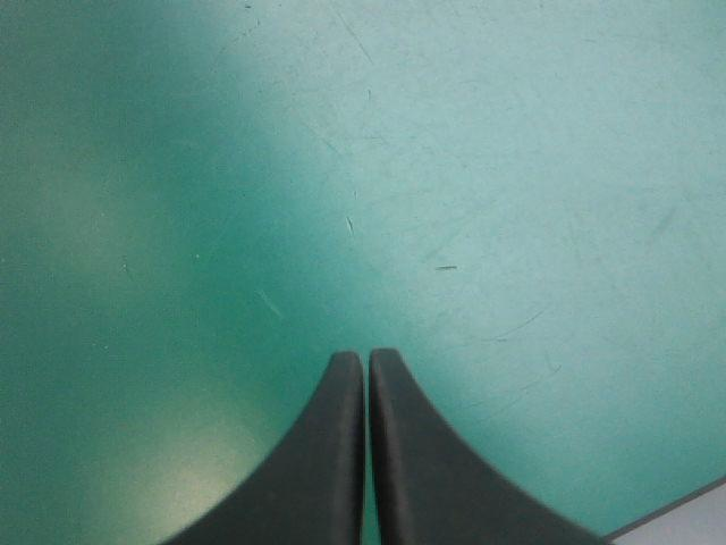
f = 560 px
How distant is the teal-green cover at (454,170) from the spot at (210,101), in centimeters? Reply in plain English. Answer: The distance from the spot at (210,101) to the teal-green cover at (454,170) is 13.7 centimeters.
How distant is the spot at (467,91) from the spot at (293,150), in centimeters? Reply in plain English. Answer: The distance from the spot at (293,150) to the spot at (467,91) is 9.5 centimeters.
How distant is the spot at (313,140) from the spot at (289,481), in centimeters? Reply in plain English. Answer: The distance from the spot at (289,481) to the spot at (313,140) is 23.8 centimeters.
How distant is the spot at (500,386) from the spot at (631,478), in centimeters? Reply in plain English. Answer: The distance from the spot at (631,478) to the spot at (500,386) is 6.4 centimeters.
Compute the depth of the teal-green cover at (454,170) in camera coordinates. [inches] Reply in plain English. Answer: The estimated depth of the teal-green cover at (454,170) from the camera is 11.0 inches.
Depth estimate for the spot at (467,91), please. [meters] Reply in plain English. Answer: Looking through the camera, the spot at (467,91) is about 0.289 meters away.
